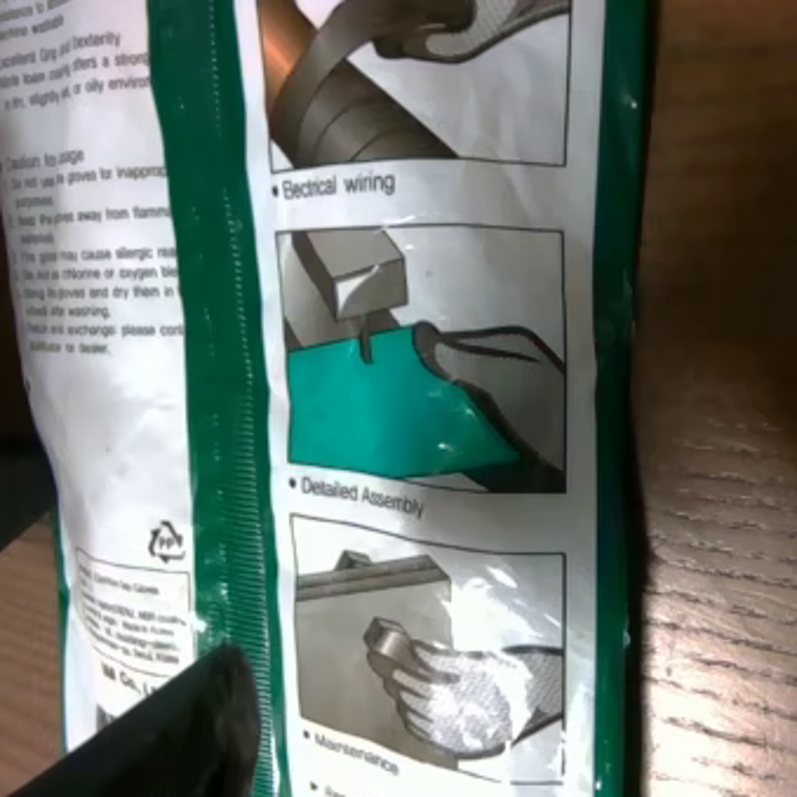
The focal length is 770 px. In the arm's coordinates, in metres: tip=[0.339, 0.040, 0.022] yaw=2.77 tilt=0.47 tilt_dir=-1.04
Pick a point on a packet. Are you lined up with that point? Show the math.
Packet: pixel (323, 248)
Where the gripper would land: (563, 637)
Offset right in the picture ≈ -0.037 m
Offset up in the picture ≈ 0.056 m
Picture right, in the arm's axes = (cos(yaw), sin(yaw)) = (cos(2.77), sin(2.77)) = (-0.932, 0.363)
Picture up, in the arm's axes = (-sin(yaw), cos(yaw)) = (-0.363, -0.932)
Move = offset right * picture right + offset up * picture up = -0.037 * (-0.932, 0.363) + 0.056 * (-0.363, -0.932) = (0.014, -0.066) m
New position = tip + move = (0.339, 0.040) + (0.014, -0.066) = (0.353, -0.026) m
Length of the move = sqrt(0.014^2 + (-0.066)^2) = 0.067 m
Lined up (within 0.02 m)? 0.067 >= 0.02, so no
